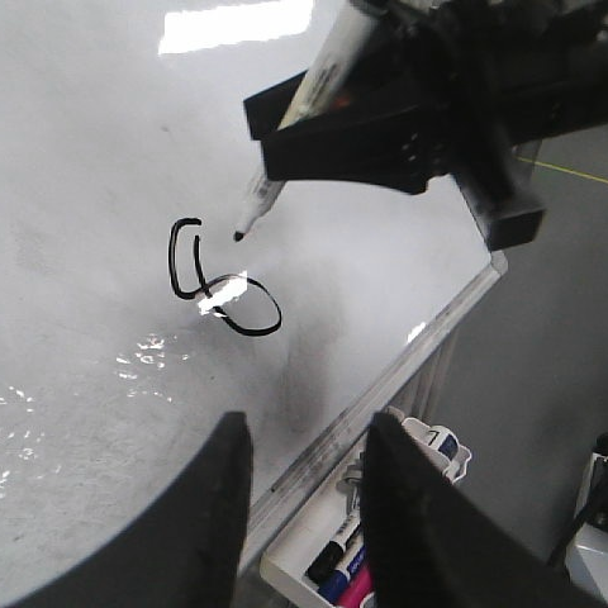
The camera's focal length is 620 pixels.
Prompt: how much do we translate the arm in the plane at right angles to the fingers to target the white marker located at x=357, y=18
Measure in centimetres. Round it. Answer in a sentence.
Response: In the wrist camera view, aligning the jaws with the white marker located at x=357, y=18 takes a move of 2cm to the right and 8cm up.

Prompt: How much farther forward along the approach axis is the white marker located at x=357, y=18 than the fingertips, in centimetres? Round it. Answer in a sentence.
Response: The remaining forward travel before the fingers are even with the white marker located at x=357, y=18 is 15cm.

